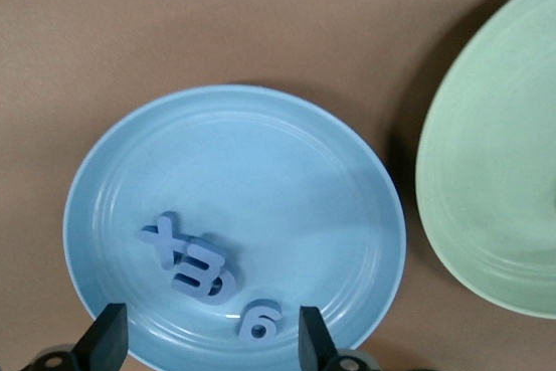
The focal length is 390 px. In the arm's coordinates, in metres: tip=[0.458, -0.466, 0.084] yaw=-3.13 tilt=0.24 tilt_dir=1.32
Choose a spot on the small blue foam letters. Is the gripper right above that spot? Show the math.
Small blue foam letters: at (198, 269)
Spot straight below the gripper: (229, 240)
Offset right in the image ≈ -0.017 m
Offset up in the image ≈ -0.013 m
Image right, in the arm's axes = (cos(yaw), sin(yaw)) = (cos(-3.13), sin(-3.13)) = (-1.000, -0.012)
Image up, in the arm's axes = (-sin(yaw), cos(yaw)) = (0.012, -1.000)
Move = offset right × image right + offset up × image up = -0.017 × (-1.000, -0.012) + (-0.013) × (0.012, -1.000) = (0.017, 0.013) m
New position = tip + move = (0.458, -0.466) + (0.017, 0.013) = (0.475, -0.453) m
Distance to move = √(0.017² + 0.013²) = 0.021 m
Lined up (within 0.02 m)? 0.021 ≥ 0.02, so no
